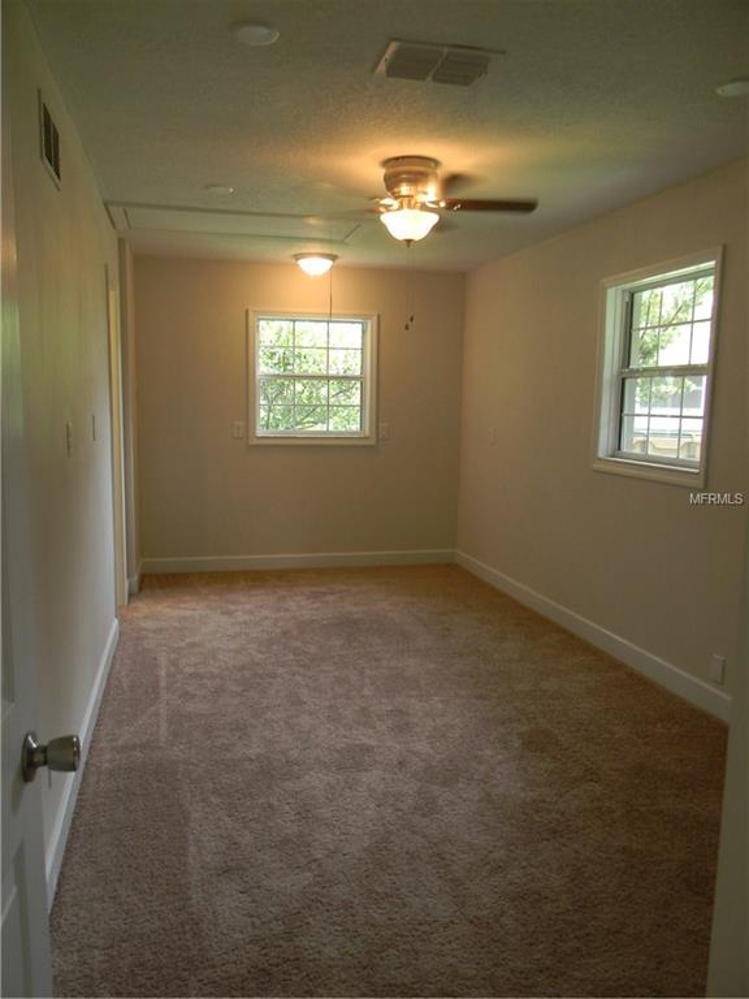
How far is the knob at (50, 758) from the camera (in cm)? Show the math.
Endpoints: (21, 758), (81, 758)
Real span ≈ 8.0 cm
Apparent span = 81 - 21 = 60 px
Focal length ≈ 810 px
Distance = focal length * real span / apparent span = 810 * 8.0 / 60 = 108.0 cm
